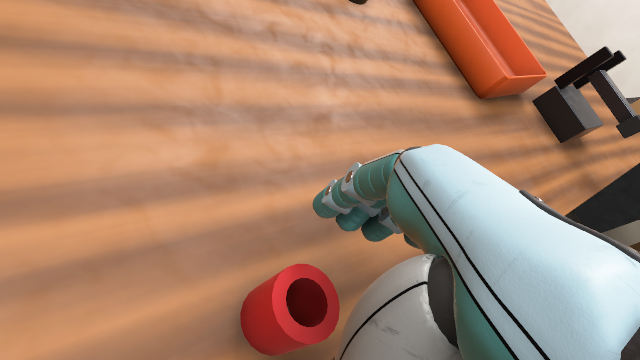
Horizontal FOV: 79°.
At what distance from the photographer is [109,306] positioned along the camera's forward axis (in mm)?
191

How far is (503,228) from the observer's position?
0.285ft

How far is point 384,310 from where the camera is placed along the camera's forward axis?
98 mm

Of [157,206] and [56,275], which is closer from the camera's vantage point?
[56,275]

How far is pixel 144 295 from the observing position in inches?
7.97

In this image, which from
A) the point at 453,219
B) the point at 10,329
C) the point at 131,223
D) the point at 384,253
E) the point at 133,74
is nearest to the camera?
the point at 453,219

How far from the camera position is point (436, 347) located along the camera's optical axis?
0.091 m

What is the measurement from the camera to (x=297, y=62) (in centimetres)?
37.0

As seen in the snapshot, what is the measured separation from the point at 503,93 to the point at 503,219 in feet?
1.916

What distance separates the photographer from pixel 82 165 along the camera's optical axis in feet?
0.709

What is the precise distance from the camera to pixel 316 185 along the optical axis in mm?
307

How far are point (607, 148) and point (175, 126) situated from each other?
905 mm

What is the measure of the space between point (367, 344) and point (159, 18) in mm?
292

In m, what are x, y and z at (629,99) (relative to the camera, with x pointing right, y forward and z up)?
(1.935, 2.444, 0.503)

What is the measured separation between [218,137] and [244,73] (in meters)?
0.074

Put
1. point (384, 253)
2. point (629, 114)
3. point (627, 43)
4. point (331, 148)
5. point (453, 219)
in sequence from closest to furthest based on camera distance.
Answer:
point (453, 219) → point (384, 253) → point (331, 148) → point (629, 114) → point (627, 43)

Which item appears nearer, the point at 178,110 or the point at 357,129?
the point at 178,110

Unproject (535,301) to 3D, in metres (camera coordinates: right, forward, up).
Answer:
(0.039, 0.071, -0.022)

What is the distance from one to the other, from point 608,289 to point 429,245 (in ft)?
0.142

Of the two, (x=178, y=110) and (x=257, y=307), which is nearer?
(x=257, y=307)

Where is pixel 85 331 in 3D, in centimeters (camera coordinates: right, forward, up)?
(-10.9, 18.1, -7.0)

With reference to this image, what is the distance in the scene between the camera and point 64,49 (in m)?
0.243

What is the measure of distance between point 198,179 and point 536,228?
0.209 m
